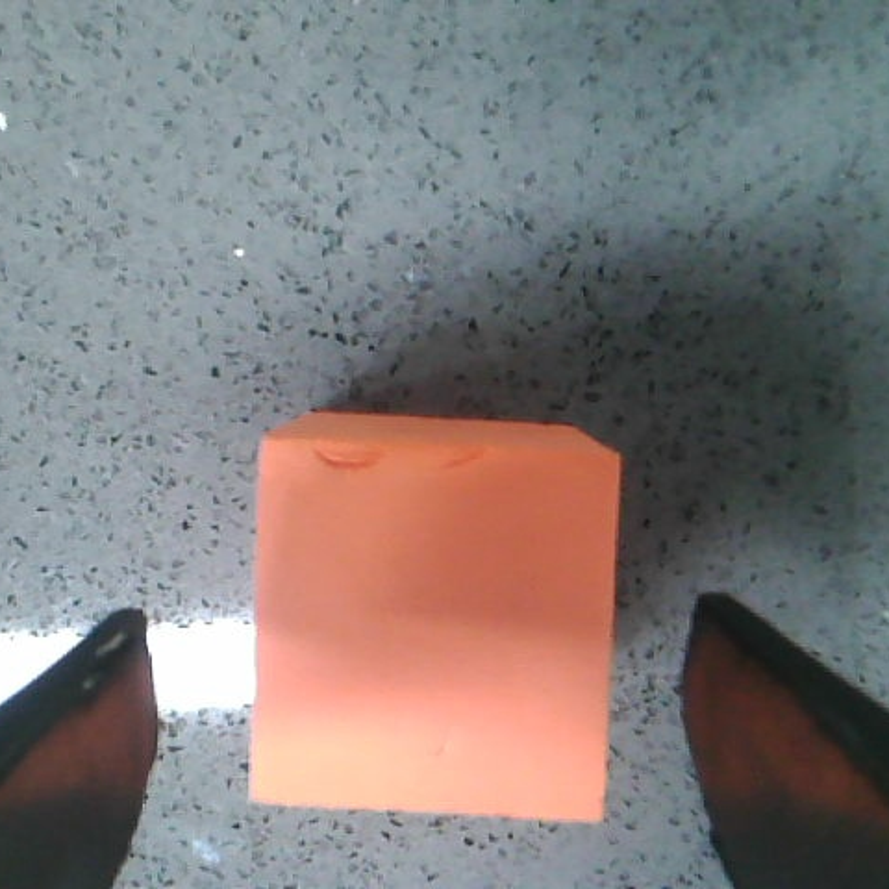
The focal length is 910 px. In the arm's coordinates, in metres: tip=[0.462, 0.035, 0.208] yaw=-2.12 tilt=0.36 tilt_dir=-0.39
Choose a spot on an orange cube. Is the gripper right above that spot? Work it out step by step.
Orange cube: pixel (434, 560)
Going straight down, the gripper lands at: (452, 613)
Gap right in the picture ≈ -0.003 m
Gap up in the picture ≈ 0.009 m
Picture right, in the arm's axes = (cos(yaw), sin(yaw)) = (cos(-2.12), sin(-2.12)) = (-0.522, -0.853)
Picture up, in the arm's axes = (-sin(yaw), cos(yaw)) = (0.853, -0.522)
Move = gap right × picture right + gap up × picture up = -0.003 × (-0.522, -0.853) + 0.009 × (0.853, -0.522) = (0.009, -0.002) m
Goal = tip + move = (0.462, 0.035) + (0.009, -0.002) = (0.471, 0.033) m
Distance to move = √(0.009² + (-0.002)²) = 0.009 m
Lined up (within 0.02 m)? 0.009 < 0.02, so yes
